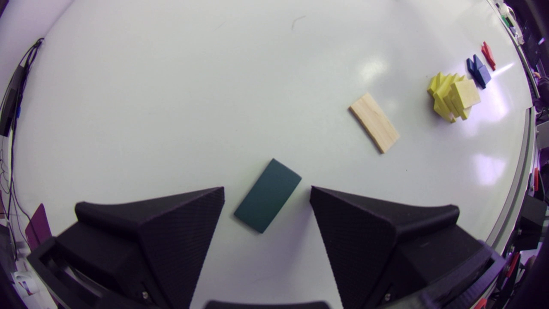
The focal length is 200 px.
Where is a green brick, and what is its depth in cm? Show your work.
Location: (268, 204)
Endpoints: (247, 225), (288, 167)
Apparent size = sqrt((288 - 247)^2 + (225 - 167)^2) = 71 px
True size ≈ 4.3 cm
Distance from the camera = focal length * true size / apparent size = 200 * 4.3 / 71 = 12.1 cm
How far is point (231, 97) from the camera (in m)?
0.128
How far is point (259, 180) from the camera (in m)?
0.114
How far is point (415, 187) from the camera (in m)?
0.110
